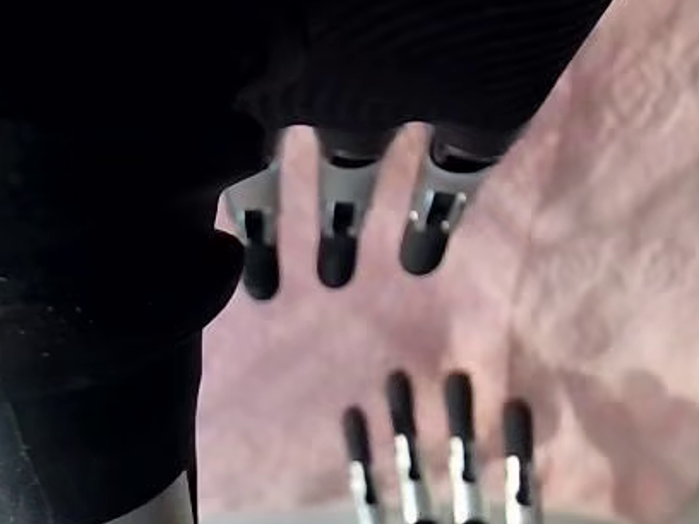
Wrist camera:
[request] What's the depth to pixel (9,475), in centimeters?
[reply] 5.6 cm.
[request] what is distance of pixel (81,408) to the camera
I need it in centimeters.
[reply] It's 5.6 cm away.
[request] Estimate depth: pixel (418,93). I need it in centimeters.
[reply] I'd say 8.7 cm.
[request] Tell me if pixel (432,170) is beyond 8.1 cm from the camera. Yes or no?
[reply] Yes
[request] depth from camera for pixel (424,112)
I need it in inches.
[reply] The camera is 3.6 in from pixel (424,112).
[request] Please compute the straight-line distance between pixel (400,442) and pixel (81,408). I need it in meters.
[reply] Roughly 0.225 m in a straight line.
